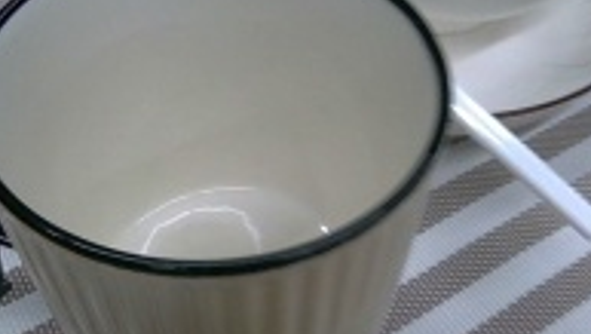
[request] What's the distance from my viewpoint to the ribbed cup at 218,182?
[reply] About 0.199 metres
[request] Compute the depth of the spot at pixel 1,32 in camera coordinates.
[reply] About 0.129 metres
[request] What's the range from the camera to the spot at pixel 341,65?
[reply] About 0.158 metres
